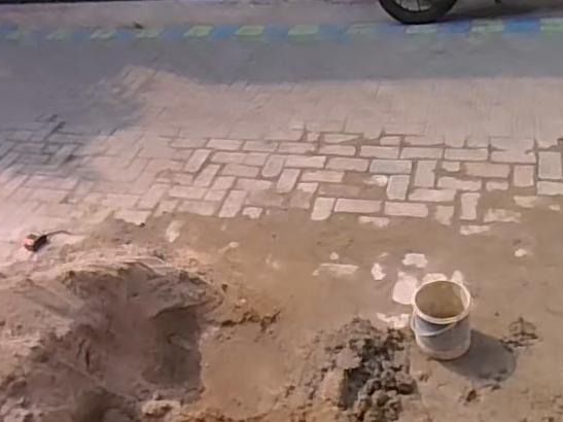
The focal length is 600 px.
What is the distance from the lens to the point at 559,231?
7.146ft

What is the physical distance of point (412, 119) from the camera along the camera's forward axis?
277.6 cm

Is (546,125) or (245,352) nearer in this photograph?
(245,352)

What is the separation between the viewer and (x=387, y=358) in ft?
6.002

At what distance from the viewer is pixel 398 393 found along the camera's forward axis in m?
1.754

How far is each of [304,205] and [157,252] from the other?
61.0 centimetres

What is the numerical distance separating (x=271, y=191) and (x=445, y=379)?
1.095 metres

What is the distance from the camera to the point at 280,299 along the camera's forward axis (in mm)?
2101

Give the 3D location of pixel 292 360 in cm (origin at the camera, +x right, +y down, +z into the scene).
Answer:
(3.6, 47.5, 190.9)

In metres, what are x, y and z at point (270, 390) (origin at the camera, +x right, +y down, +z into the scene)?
(-0.035, 0.551, 1.849)

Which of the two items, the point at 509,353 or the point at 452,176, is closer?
the point at 509,353

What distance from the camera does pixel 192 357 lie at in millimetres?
1947

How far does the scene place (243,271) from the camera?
2.229 meters

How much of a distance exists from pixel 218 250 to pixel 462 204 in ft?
3.183

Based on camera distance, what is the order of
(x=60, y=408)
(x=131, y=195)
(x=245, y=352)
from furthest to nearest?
(x=131, y=195)
(x=245, y=352)
(x=60, y=408)

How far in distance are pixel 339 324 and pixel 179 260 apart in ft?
2.195

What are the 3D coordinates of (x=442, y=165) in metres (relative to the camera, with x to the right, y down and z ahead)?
(0.679, -0.194, 2.523)

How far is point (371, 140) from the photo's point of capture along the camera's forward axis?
2.750 metres

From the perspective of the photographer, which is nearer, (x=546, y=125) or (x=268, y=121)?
(x=546, y=125)

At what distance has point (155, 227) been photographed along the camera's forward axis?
8.122 ft

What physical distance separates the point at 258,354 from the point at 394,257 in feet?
2.065

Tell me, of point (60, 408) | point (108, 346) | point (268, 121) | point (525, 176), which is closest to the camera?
point (60, 408)

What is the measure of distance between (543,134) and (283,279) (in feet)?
4.232
